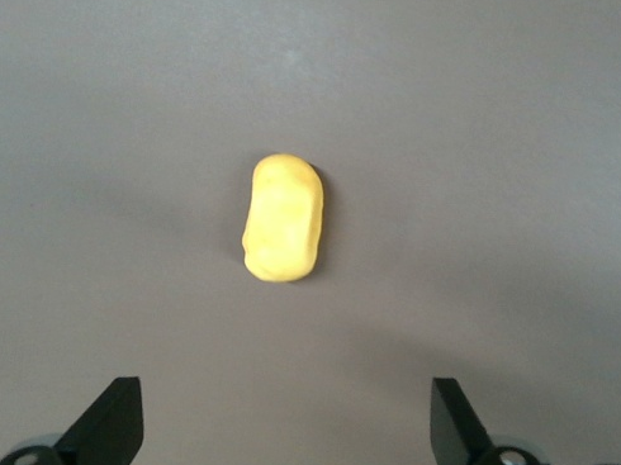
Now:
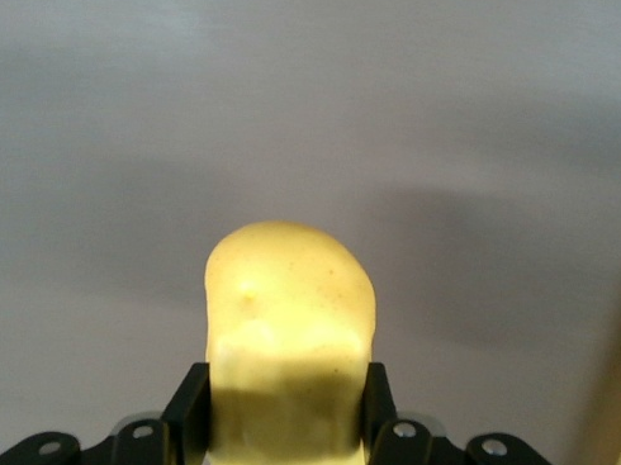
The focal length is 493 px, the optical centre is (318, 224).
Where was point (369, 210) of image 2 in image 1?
[603, 220]
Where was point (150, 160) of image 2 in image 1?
[434, 133]
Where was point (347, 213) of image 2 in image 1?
[585, 218]
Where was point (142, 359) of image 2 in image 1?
[355, 302]
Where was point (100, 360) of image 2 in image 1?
[316, 294]
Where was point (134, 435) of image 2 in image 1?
on the gripper
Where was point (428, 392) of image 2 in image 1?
[602, 395]
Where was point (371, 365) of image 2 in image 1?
on the gripper
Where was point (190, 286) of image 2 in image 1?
[426, 247]
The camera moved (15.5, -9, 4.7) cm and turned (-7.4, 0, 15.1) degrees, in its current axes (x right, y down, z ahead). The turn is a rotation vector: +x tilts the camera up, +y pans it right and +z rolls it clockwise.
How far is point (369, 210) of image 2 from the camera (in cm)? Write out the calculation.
Match in image 1: (603, 220)
Lens distortion: small
Without the rotation = (603, 220) rotated by (7.4, 0, -15.1) degrees = (589, 81)
Parallax in x = 589 - 369 = 220 px
Pixels from centre = 589 - 318 = 271 px
Depth = (focal length * move right - pixels from centre * move ahead) / parallax = (493 * 15.5 - 271 * 4.7) / 220 = (7641.5 - 1273.7) / 220 = 6367.8 / 220 = 28.9 cm
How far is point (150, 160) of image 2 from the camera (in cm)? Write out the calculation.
Match in image 1: (434, 133)
Lens distortion: small
Without the rotation = (434, 133) rotated by (7.4, 0, -15.1) degrees = (401, 37)
Parallax in x = 401 - 150 = 251 px
Pixels from centre = 401 - 318 = 83 px
Depth = (focal length * move right - pixels from centre * move ahead) / parallax = (493 * 15.5 - 83 * 4.7) / 251 = (7641.5 - 390.1) / 251 = 7251.4 / 251 = 28.9 cm
